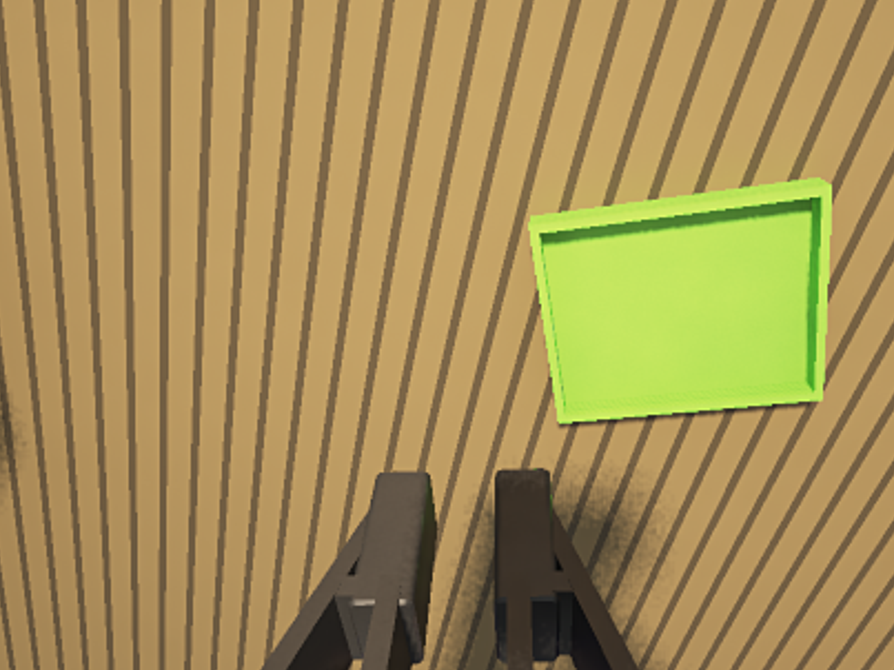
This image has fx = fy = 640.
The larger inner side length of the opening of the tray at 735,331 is 8 centimetres.
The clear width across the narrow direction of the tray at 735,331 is 7 centimetres.
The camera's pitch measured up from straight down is 28 deg.
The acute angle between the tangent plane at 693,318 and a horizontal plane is 0 deg.
